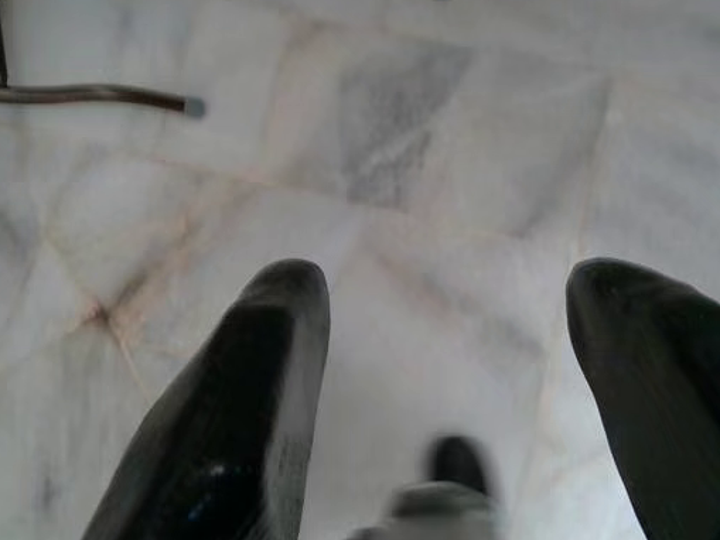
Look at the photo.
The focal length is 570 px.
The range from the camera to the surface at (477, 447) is 64.6 cm.
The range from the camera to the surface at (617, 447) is 9.1 cm.
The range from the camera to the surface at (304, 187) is 74.5 cm.
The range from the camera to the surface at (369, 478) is 65.6 cm.
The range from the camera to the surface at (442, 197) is 71.3 cm.
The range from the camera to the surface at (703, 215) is 66.2 cm.
